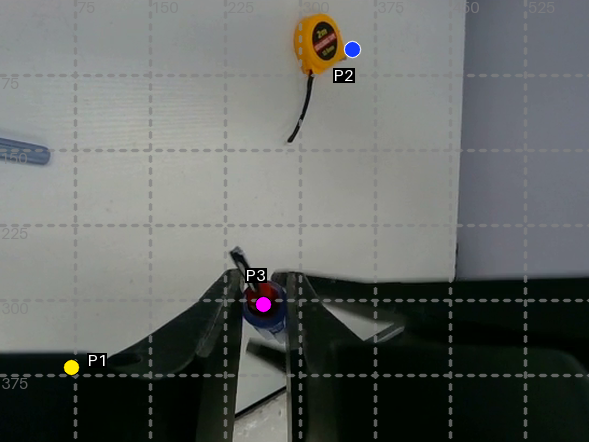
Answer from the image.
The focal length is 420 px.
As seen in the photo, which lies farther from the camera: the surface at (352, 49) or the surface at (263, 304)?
The surface at (352, 49)
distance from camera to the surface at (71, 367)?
3.3 cm
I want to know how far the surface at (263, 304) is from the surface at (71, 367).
9.9 cm
